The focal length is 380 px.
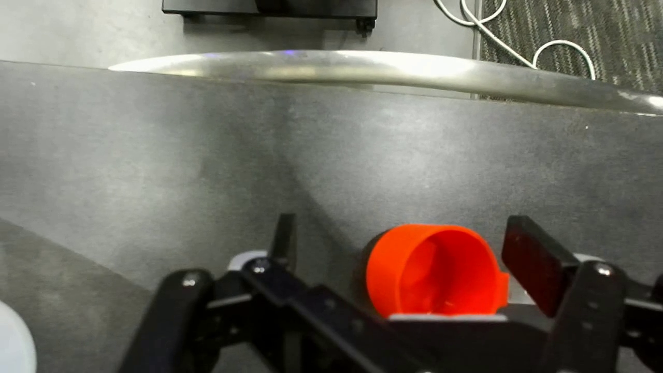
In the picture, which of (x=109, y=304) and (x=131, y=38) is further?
(x=131, y=38)

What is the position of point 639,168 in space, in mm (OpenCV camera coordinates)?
(169, -10, 209)

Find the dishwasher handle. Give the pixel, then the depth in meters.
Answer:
(336, 68), 0.293 meters

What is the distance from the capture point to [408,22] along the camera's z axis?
109.4 cm

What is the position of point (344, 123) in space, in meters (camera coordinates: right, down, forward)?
(0.007, -0.034, 0.206)

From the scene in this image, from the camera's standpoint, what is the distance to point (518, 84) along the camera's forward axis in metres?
0.29

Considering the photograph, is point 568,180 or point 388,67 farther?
point 388,67

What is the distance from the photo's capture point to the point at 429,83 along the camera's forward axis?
0.30 metres

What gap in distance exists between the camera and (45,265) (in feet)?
0.65

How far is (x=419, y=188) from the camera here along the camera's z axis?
20.5cm

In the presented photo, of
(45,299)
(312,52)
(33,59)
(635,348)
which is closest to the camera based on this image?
(635,348)

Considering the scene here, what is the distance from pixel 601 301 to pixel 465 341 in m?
0.04

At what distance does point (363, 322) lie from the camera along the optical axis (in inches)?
3.30

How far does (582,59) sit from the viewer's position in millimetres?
1123

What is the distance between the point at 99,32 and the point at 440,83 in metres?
1.11

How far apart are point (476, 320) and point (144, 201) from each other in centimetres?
17.2

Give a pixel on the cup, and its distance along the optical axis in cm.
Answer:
[386, 270], 16.8 cm

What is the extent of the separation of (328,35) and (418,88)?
0.85 metres

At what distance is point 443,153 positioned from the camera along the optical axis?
0.21m
